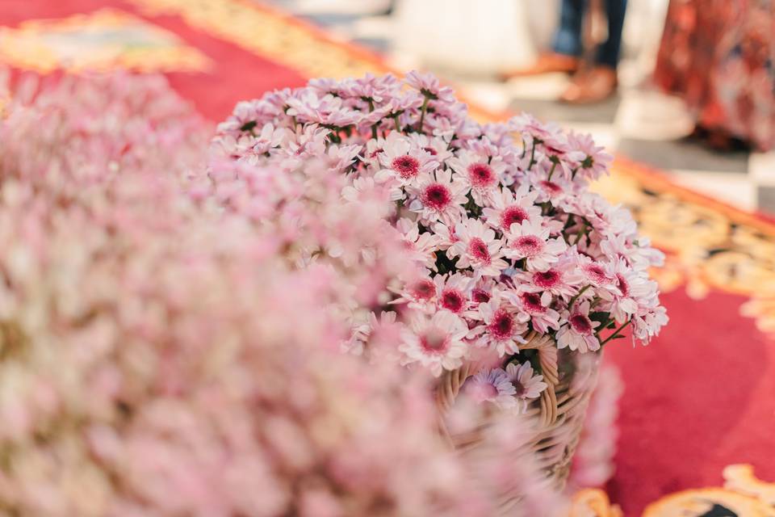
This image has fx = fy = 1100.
[request] Quick one: is the pink daisy flower seen at <434, 342> under 3 cm wide?
[reply] No
[request] I'd like to know the width of the flower arrangement in basket seen at <471, 243>. Give it in cm.
[reply] Roughly 32.3 cm
[request] If I'm looking through this camera, how far away is the pink daisy flower seen at <434, 342> (cm)?
[reply] Roughly 80.9 cm
